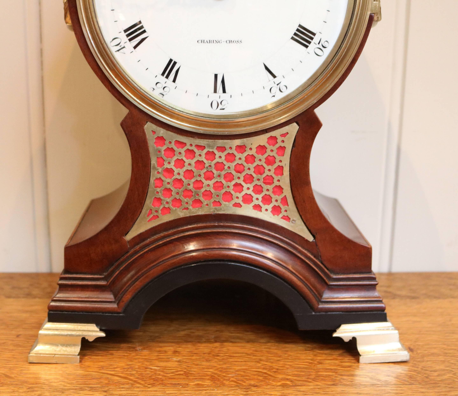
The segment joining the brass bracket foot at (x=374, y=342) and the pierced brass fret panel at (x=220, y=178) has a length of 7.0 in.
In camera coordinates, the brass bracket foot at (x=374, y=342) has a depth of 24.2 in.
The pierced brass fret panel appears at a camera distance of 24.0 in.
